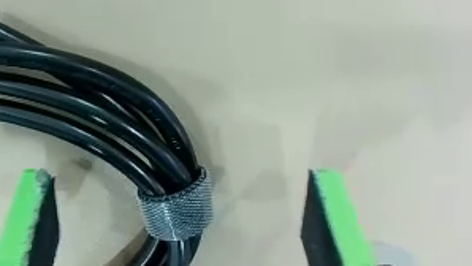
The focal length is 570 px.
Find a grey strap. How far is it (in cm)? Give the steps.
Location: (175, 209)
Endpoints: (145, 223), (210, 199)
Size in the image = sqrt((210 - 145)**2 + (223 - 199)**2) = 69 px
True size ~ 1.8 cm
Distance = focal length * true size / size in the image = 570 * 1.8 / 69 = 14.9 cm
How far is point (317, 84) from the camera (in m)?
0.153
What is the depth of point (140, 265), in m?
0.157
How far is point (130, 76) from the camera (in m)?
0.152
